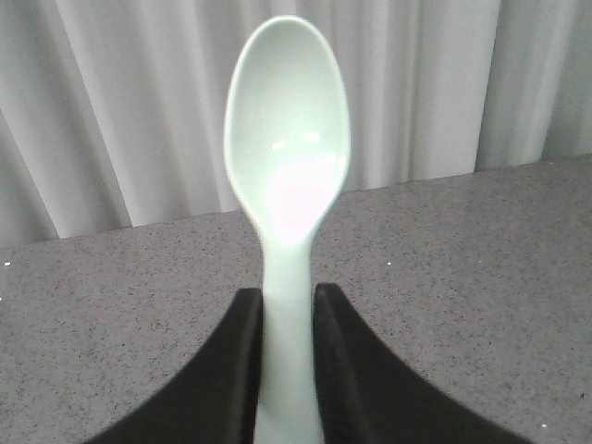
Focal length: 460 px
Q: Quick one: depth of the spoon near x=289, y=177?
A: Close to 0.166 metres.
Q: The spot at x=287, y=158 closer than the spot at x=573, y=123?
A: yes
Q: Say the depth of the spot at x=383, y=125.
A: The spot at x=383, y=125 sits about 0.721 metres away.
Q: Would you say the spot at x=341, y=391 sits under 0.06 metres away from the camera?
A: no
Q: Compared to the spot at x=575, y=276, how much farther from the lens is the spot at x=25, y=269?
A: The gap is 0.124 metres.
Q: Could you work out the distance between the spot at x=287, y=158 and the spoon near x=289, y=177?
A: About 0.009 metres apart.
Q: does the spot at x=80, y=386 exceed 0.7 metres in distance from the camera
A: no
